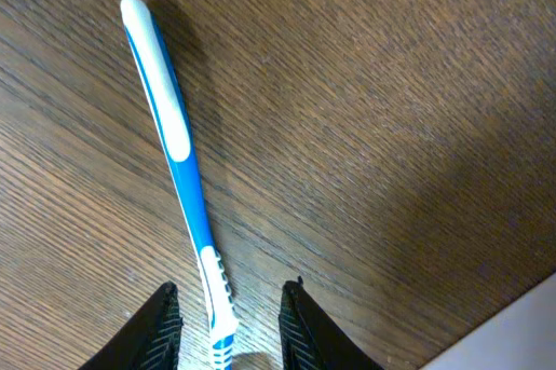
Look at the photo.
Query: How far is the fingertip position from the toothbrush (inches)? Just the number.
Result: 2.6
